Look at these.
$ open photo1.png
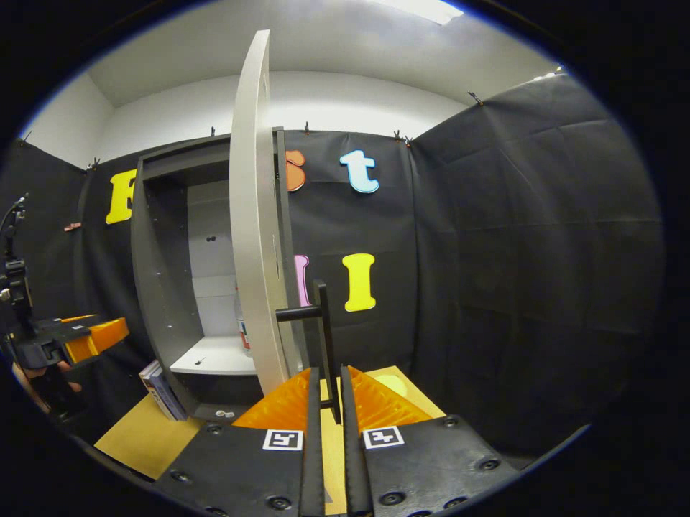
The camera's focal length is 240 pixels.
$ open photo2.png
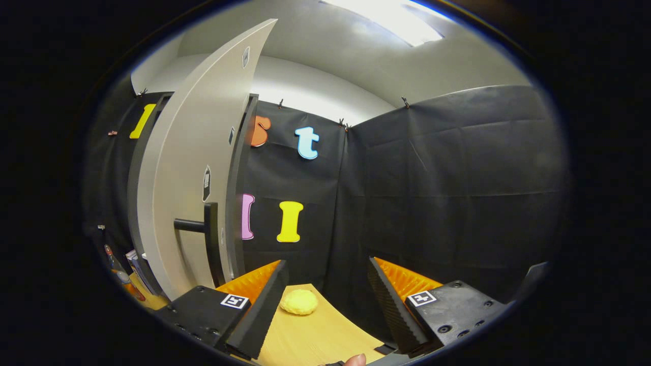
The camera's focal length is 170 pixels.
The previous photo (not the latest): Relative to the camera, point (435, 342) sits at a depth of 113.7 cm.
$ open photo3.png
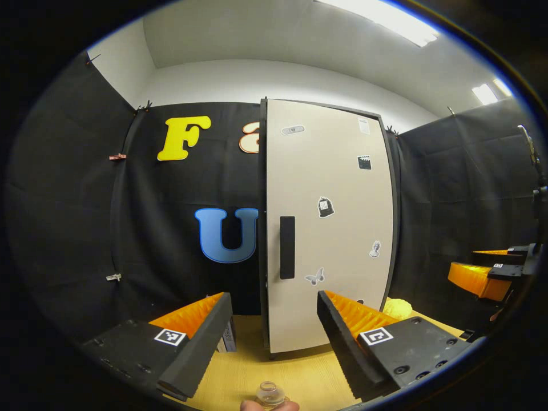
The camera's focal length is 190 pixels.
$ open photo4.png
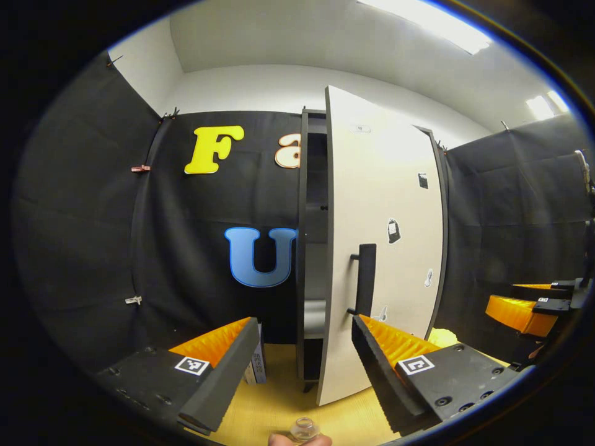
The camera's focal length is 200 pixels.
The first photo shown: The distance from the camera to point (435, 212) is 108.9 cm.
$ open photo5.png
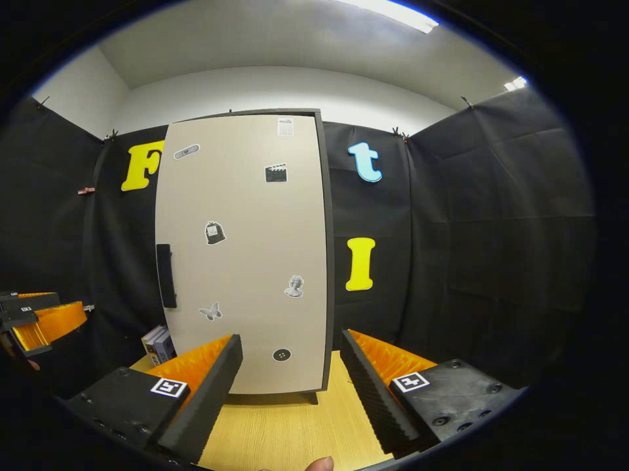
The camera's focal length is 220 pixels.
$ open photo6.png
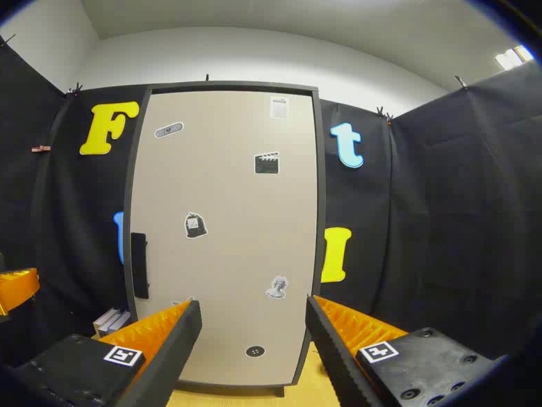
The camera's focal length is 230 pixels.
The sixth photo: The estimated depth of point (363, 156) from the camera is 107.0 cm.
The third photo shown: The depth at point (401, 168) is 104.4 cm.
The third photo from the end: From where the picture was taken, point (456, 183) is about 98.4 cm away.
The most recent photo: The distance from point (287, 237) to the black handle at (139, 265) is 28.4 cm.
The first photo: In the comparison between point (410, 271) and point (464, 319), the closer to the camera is point (464, 319).
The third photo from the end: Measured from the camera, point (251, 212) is 84.0 cm away.
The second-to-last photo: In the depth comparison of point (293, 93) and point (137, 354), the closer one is point (137, 354).
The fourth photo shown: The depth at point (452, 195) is 97.9 cm.
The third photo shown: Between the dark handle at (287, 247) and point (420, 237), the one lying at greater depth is point (420, 237).
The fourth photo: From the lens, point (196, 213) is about 80.9 cm away.
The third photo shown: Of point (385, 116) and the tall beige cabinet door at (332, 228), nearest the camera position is the tall beige cabinet door at (332, 228).
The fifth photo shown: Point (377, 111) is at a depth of 123.6 cm.
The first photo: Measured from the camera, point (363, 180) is 116.2 cm away.
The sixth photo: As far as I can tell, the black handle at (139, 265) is 34.6 cm from the camera.
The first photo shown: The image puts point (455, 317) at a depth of 99.6 cm.
